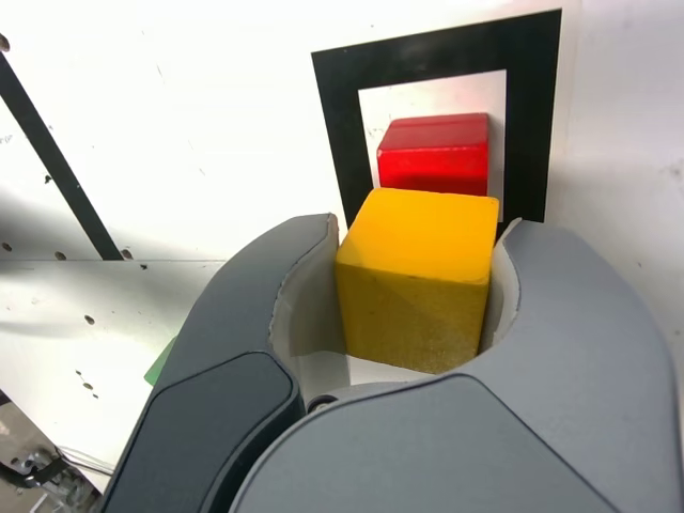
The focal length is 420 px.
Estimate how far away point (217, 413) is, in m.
0.066
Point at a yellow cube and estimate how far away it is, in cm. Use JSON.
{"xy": [407, 299], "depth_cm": 10.6}
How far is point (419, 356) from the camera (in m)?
0.116
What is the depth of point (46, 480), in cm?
104.2
